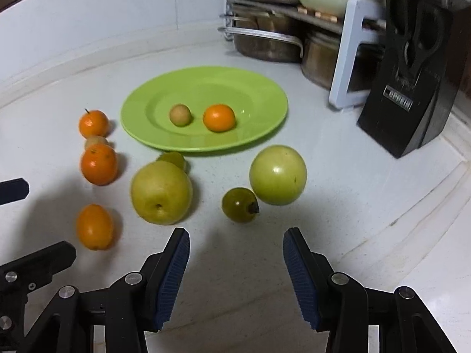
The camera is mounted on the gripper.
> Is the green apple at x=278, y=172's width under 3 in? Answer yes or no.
Yes.
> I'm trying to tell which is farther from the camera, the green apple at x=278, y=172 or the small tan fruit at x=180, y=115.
The farther one is the small tan fruit.
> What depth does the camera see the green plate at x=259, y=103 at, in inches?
The depth is 12.3 in.
